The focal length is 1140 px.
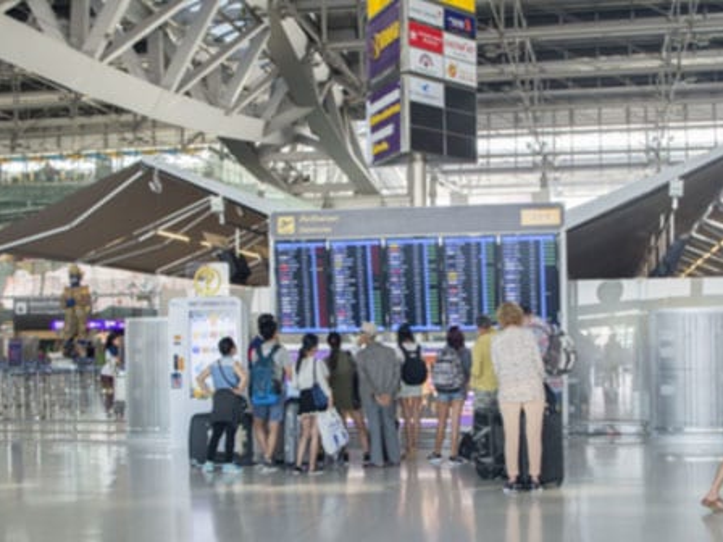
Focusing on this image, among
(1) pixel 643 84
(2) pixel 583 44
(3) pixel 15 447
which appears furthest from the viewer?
(1) pixel 643 84

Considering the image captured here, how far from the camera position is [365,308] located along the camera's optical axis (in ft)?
44.4

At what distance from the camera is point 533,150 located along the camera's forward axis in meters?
43.1

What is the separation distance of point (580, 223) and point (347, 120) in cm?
2255

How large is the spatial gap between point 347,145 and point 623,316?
2016 centimetres

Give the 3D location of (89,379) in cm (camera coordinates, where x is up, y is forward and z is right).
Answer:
(-293, 3083, -731)

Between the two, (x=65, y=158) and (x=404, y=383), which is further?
(x=65, y=158)

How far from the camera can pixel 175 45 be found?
25116 millimetres

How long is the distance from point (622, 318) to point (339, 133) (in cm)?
1928

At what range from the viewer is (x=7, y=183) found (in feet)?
151

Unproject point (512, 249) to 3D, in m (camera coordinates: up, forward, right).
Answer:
(0.25, 12.92, 1.72)

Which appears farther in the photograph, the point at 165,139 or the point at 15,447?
the point at 165,139

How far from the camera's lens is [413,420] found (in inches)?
445

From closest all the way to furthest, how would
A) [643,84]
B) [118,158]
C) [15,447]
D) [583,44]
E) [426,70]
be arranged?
[15,447] < [426,70] < [583,44] < [643,84] < [118,158]

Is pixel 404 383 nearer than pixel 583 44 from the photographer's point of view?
Yes

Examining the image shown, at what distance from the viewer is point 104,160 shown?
149 ft

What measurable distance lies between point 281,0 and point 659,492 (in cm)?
1752

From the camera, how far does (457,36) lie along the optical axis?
56.0 ft

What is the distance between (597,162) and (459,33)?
2870 cm

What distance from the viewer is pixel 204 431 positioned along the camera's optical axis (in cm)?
1066

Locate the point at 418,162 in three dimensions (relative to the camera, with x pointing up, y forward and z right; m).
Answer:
(1.95, 20.37, 1.03)

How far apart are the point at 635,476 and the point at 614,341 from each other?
3.90m

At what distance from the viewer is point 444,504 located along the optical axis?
8.25 meters
